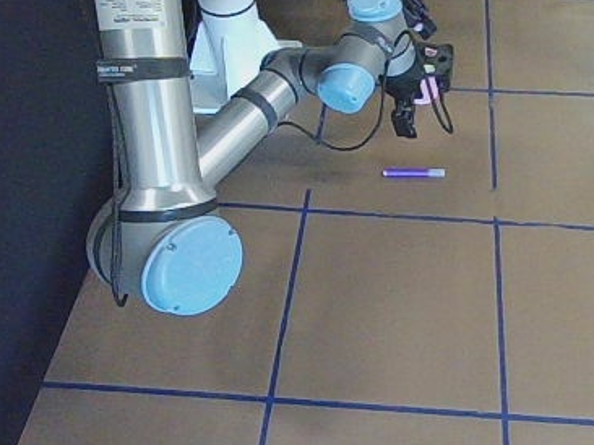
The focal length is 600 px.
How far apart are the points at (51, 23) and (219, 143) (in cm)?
52.9
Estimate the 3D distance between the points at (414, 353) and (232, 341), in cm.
32.8
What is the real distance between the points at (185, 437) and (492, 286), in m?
0.606
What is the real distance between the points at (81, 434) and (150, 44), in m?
0.694
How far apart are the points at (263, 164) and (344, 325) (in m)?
0.436
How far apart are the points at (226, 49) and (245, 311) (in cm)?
60.7
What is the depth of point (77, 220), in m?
1.299
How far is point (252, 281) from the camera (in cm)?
115.1
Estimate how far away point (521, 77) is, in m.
1.493
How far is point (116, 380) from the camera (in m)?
1.041
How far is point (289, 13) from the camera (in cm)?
163.7
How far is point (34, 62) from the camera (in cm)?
107.5
